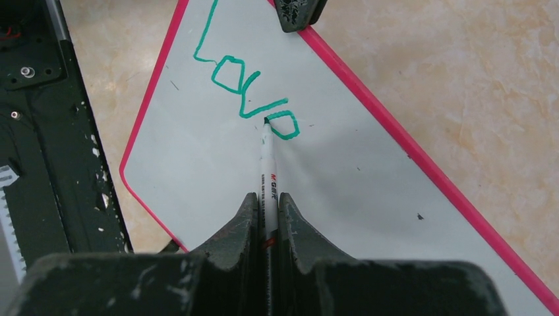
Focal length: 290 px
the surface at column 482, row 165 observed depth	38.6 cm
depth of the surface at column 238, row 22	15.5 cm
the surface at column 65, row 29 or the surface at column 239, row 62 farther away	The surface at column 65, row 29
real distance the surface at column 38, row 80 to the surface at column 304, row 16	36.8 cm
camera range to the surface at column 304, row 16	13.0 cm
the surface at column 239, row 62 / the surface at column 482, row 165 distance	37.8 cm
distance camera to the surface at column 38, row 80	33.9 cm
